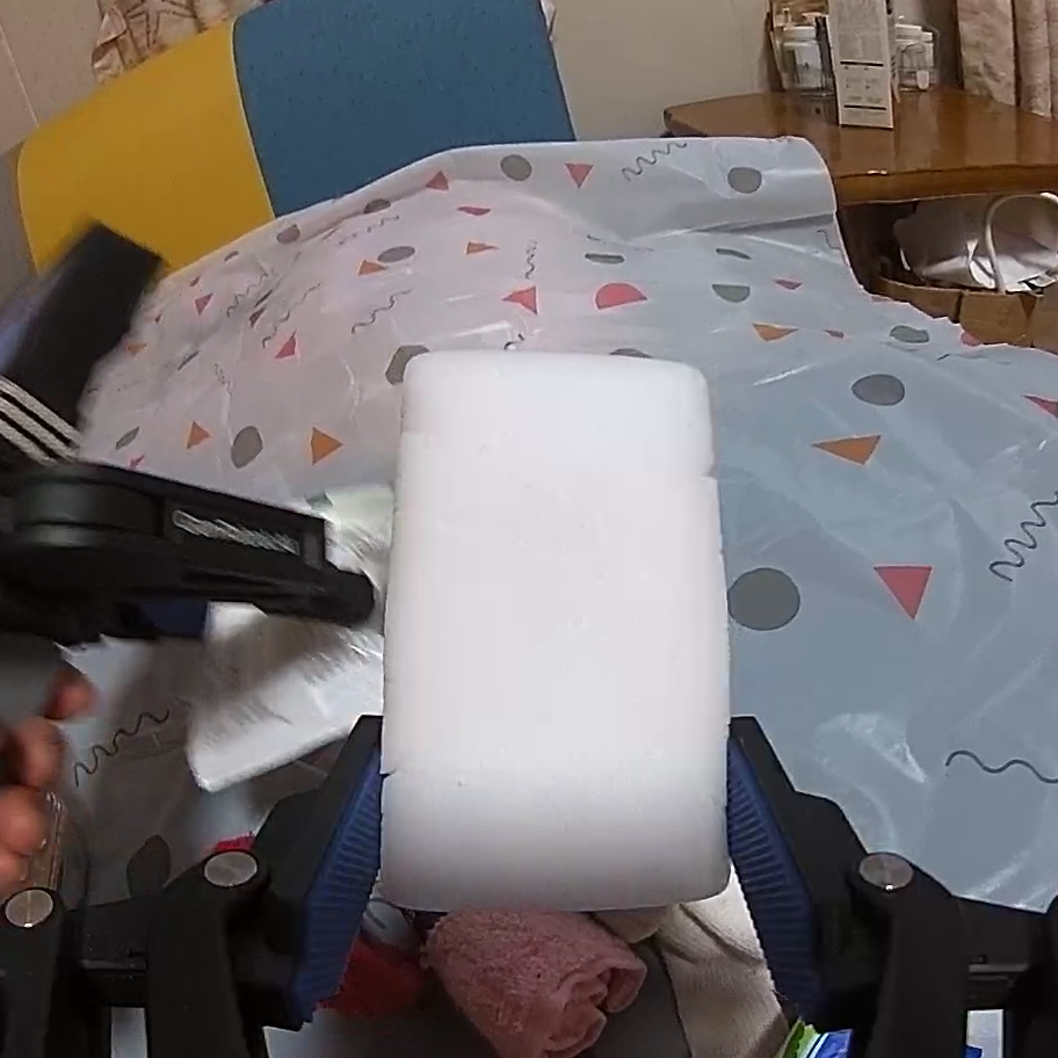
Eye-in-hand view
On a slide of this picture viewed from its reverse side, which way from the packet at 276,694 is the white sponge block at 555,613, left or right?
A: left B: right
A: left
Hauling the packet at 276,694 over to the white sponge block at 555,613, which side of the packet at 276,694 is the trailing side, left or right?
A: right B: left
B: left
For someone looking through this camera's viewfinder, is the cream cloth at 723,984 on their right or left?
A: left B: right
B: right
